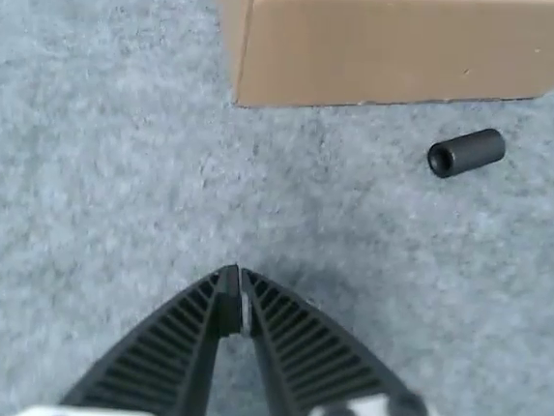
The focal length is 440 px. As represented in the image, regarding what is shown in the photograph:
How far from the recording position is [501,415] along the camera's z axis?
0.182m

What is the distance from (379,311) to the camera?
0.619 feet

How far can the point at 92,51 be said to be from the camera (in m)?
0.213

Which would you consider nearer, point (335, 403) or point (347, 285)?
point (335, 403)

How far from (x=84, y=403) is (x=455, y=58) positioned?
0.690 ft

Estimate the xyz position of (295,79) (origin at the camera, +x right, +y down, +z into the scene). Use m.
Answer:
(0.009, -0.061, 0.209)

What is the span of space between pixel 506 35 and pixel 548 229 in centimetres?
9.4

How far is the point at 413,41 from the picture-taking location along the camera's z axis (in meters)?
0.199

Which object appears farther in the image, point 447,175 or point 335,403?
point 447,175

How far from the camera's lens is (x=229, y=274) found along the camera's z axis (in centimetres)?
12.9

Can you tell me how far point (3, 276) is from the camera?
0.166 m

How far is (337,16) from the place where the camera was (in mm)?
180

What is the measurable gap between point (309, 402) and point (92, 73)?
0.619 feet

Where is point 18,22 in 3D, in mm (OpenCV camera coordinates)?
(-128, -92, 212)

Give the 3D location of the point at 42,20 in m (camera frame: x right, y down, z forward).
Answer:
(-0.118, -0.094, 0.215)

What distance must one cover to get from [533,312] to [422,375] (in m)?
0.062

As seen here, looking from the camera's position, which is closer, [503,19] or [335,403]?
[335,403]

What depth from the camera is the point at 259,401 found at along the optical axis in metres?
0.161

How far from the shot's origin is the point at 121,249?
0.586 ft

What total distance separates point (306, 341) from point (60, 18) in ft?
0.685

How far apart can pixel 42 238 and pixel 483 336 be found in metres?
0.188
